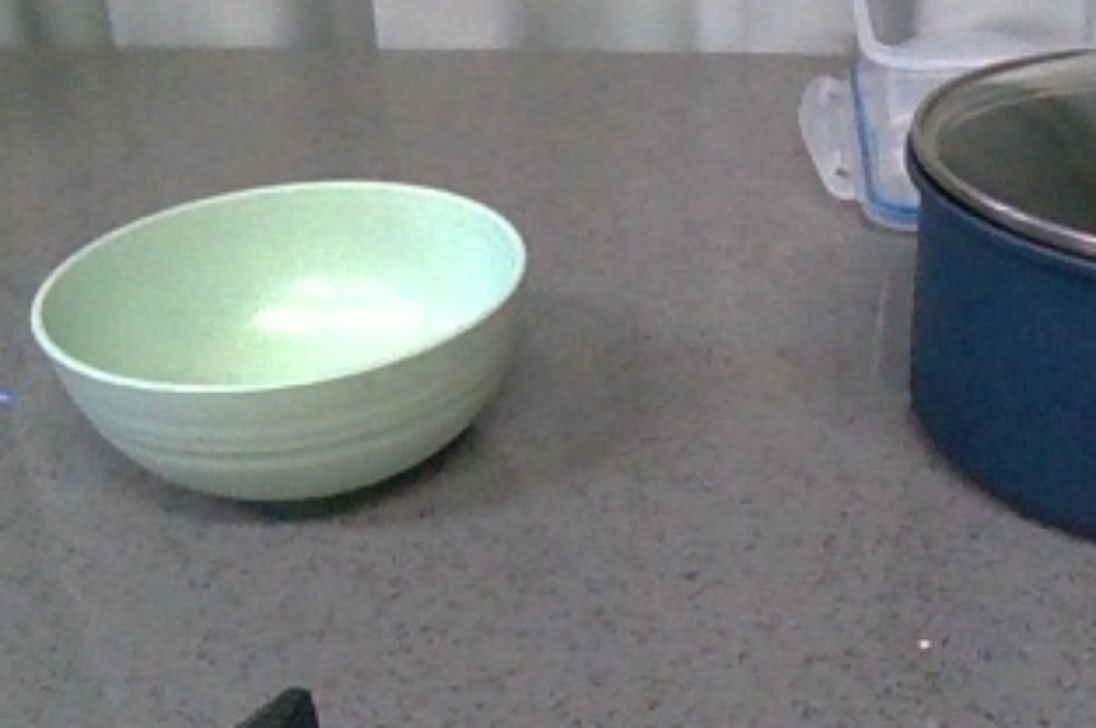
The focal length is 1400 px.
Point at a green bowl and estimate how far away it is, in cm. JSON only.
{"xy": [292, 337], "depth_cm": 44.9}
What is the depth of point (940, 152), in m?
0.382
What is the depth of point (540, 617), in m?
0.351
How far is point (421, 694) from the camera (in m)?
0.326
